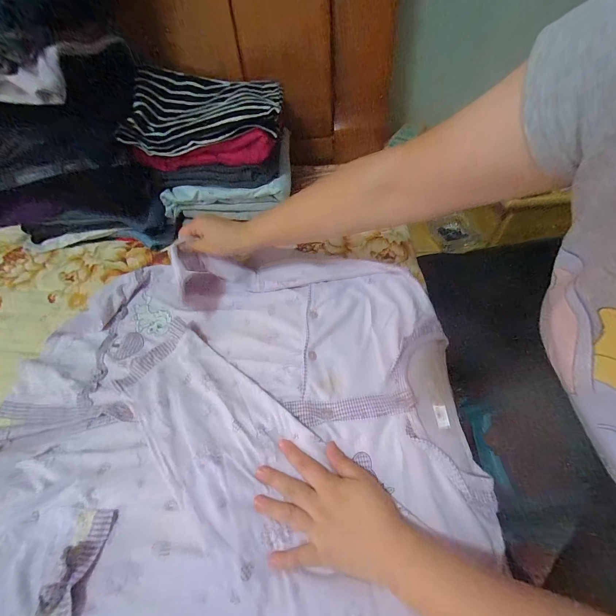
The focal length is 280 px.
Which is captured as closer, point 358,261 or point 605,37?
point 605,37

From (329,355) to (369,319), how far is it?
0.091m

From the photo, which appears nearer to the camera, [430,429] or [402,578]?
[402,578]

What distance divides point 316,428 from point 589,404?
0.259m

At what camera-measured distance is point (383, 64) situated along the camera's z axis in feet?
1.829

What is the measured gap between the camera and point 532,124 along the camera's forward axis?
0.635ft

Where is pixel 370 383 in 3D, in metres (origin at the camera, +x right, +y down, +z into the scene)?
(0.083, 0.101, 0.377)

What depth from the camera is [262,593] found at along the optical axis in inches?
10.43

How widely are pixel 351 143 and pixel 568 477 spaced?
900 millimetres

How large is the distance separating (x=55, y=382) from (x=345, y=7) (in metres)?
0.693

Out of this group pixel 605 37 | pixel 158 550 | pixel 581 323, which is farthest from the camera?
pixel 158 550

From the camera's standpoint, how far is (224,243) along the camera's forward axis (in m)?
0.409

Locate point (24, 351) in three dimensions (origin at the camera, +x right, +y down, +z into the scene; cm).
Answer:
(-46.0, 7.2, 45.8)

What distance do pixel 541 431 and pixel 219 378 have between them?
0.711 metres

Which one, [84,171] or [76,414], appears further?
[84,171]

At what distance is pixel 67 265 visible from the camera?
55.5cm

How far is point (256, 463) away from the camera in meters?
0.335

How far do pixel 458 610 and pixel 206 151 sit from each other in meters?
0.631

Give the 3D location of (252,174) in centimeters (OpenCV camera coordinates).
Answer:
(-10.0, -24.0, 50.8)

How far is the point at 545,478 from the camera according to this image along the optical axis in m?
0.599

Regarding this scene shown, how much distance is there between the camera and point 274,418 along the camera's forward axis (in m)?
0.355

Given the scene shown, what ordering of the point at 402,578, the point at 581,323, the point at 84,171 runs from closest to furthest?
the point at 581,323 < the point at 402,578 < the point at 84,171

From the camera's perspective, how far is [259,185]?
52.6 cm
